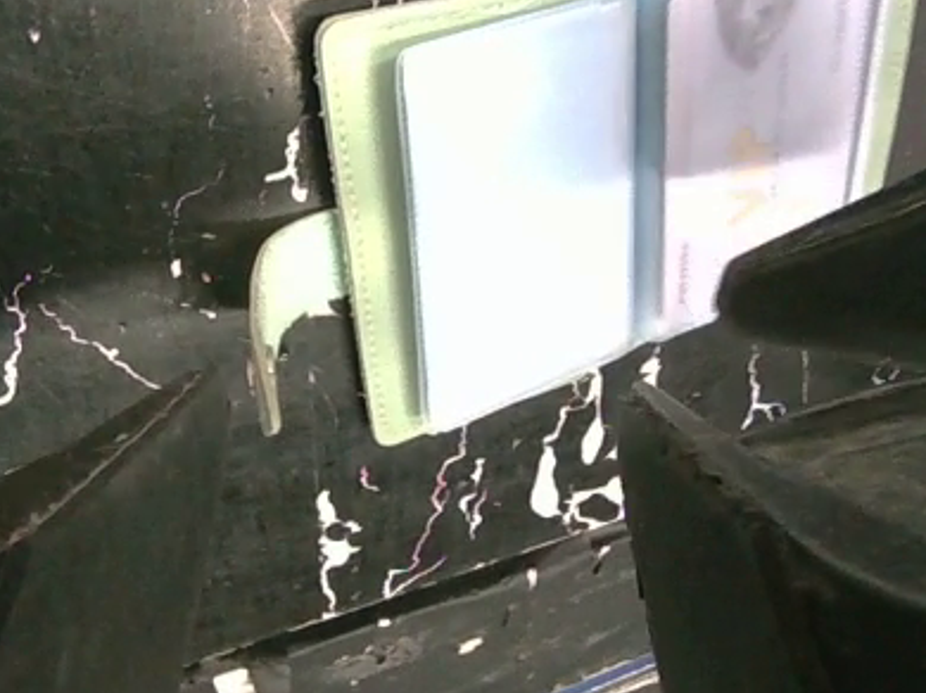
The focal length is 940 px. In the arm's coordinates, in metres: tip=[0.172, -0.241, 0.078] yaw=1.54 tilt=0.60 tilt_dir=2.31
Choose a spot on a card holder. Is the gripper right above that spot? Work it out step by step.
Card holder: at (554, 181)
Spot straight below the gripper: (299, 256)
Offset right in the picture ~ 0.057 m
Offset up in the picture ~ 0.010 m
Picture right, in the arm's axes = (cos(yaw), sin(yaw)) = (cos(1.54), sin(1.54)) = (0.031, 1.000)
Picture up, in the arm's axes = (-sin(yaw), cos(yaw)) = (-1.000, 0.031)
Move = offset right * picture right + offset up * picture up = 0.057 * (0.031, 1.000) + 0.010 * (-1.000, 0.031) = (-0.008, 0.057) m
Goal = tip + move = (0.172, -0.241) + (-0.008, 0.057) = (0.164, -0.184) m
Length of the move = sqrt((-0.008)**2 + 0.057**2) = 0.058 m
Lined up (within 0.02 m)? 0.058 >= 0.02, so no
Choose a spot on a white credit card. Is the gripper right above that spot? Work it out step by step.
White credit card: at (775, 32)
Spot straight below the gripper: (299, 256)
Offset right in the picture ~ 0.113 m
Offset up in the picture ~ 0.038 m
Picture right, in the arm's axes = (cos(yaw), sin(yaw)) = (cos(1.54), sin(1.54)) = (0.031, 1.000)
Picture up, in the arm's axes = (-sin(yaw), cos(yaw)) = (-1.000, 0.031)
Move = offset right * picture right + offset up * picture up = 0.113 * (0.031, 1.000) + 0.038 * (-1.000, 0.031) = (-0.034, 0.114) m
Goal = tip + move = (0.172, -0.241) + (-0.034, 0.114) = (0.138, -0.127) m
Length of the move = sqrt((-0.034)**2 + 0.114**2) = 0.119 m
Lined up (within 0.02 m)? 0.119 >= 0.02, so no
